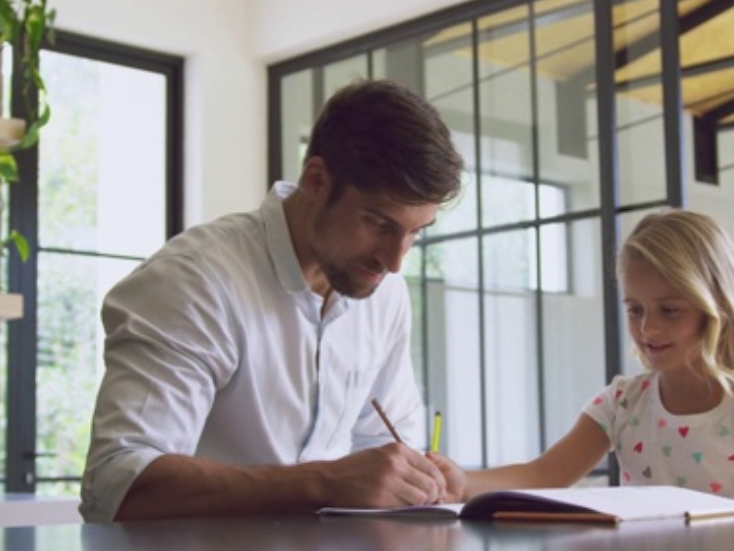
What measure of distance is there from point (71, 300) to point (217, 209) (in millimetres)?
607

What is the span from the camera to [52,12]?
3.07 meters

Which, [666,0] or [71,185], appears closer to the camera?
[666,0]

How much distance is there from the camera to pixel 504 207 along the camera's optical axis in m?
4.41

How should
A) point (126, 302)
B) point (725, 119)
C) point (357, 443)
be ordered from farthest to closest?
point (725, 119) > point (357, 443) > point (126, 302)

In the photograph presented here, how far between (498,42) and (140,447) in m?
3.05

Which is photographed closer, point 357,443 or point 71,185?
point 357,443

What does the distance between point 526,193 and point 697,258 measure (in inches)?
86.4

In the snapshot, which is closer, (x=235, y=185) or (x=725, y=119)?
(x=235, y=185)

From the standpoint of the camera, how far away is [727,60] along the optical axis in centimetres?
628

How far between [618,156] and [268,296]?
94.3 inches

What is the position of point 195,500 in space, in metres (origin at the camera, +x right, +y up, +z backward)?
(-0.19, -0.25, -1.52)

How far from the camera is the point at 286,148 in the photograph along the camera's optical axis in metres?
5.07

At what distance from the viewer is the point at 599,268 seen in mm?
4086

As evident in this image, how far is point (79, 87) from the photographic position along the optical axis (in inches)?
187

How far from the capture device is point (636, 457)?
2.19 m

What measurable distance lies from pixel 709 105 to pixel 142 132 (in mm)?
3895

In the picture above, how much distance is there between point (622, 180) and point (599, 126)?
0.59 ft

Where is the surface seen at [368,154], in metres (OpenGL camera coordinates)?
(0.00, 0.16, -1.82)

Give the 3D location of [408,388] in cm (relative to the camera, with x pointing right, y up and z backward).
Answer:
(6, -18, -214)

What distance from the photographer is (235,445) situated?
1861 mm

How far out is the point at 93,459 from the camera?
63.5 inches

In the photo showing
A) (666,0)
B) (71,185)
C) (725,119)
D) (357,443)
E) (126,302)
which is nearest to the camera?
(126,302)
